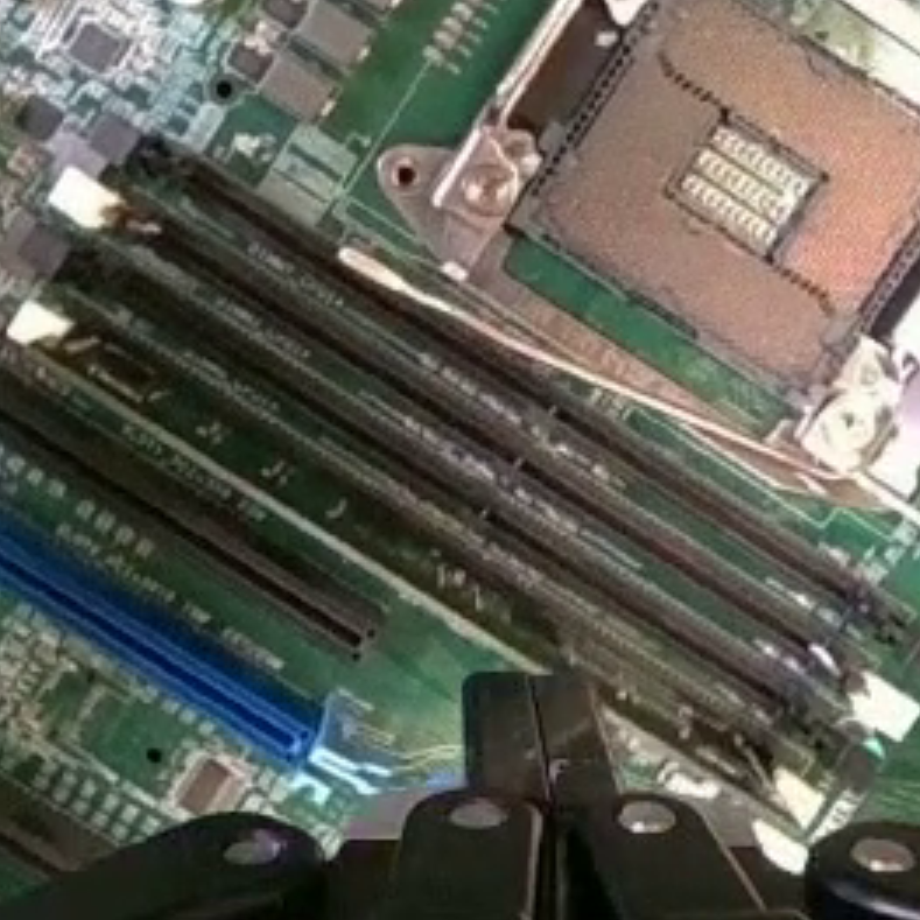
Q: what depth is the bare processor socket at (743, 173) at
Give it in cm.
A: 22.3cm
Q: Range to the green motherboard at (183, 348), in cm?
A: 22.5cm
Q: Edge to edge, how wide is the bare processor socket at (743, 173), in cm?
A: 5.7cm
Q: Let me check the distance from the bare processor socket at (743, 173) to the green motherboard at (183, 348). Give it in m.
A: 0.095m
